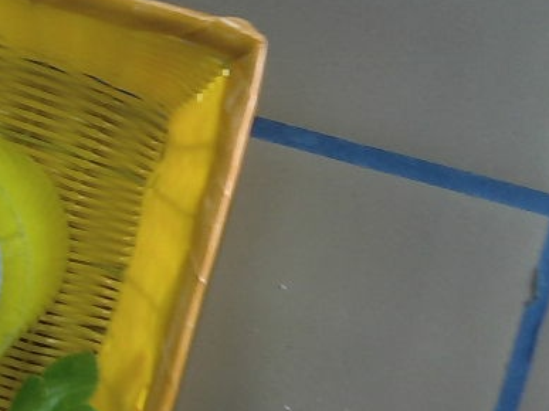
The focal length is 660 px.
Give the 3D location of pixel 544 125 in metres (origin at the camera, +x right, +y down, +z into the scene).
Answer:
(0.122, -0.037, 0.306)

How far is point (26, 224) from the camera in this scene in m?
0.258

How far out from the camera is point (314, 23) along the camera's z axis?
0.989 ft

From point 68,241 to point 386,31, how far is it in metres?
0.176

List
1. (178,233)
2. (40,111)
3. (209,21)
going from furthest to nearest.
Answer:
(40,111) > (178,233) > (209,21)

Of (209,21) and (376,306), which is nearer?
(209,21)

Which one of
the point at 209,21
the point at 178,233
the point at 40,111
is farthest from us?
the point at 40,111

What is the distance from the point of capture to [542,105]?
30.5 cm

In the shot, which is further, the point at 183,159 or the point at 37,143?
the point at 37,143

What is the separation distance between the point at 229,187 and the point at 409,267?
110 mm

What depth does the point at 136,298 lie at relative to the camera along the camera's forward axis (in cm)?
29.0

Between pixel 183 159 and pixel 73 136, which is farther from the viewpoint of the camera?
pixel 73 136

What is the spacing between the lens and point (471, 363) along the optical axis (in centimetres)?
31.7

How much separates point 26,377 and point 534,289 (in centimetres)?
24.1

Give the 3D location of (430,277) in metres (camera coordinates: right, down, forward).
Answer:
(0.072, 0.033, 0.313)

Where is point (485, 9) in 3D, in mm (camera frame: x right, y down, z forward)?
(96, -89, 300)

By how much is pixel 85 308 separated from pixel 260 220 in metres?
0.093

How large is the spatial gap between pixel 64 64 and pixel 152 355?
0.138 m

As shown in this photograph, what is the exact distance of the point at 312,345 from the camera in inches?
12.48

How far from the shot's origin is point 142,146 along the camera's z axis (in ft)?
0.990

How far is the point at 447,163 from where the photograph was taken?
308mm

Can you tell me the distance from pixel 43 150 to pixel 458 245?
0.199m

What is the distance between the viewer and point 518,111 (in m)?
0.305
